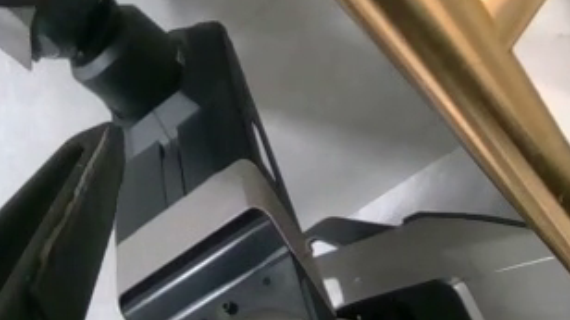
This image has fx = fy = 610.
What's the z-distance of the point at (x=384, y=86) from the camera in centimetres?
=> 78.9 centimeters
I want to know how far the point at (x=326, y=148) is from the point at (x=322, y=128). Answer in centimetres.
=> 4.1 centimeters
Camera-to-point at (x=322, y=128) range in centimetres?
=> 84.0 centimeters
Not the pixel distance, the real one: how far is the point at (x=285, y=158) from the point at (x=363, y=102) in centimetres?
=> 14.4 centimeters
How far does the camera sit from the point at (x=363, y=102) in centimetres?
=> 80.9 centimeters
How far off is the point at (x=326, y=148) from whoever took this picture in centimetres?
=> 86.9 centimeters
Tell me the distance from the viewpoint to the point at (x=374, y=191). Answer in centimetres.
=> 95.0 centimeters
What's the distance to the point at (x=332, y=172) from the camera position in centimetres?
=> 90.8 centimeters
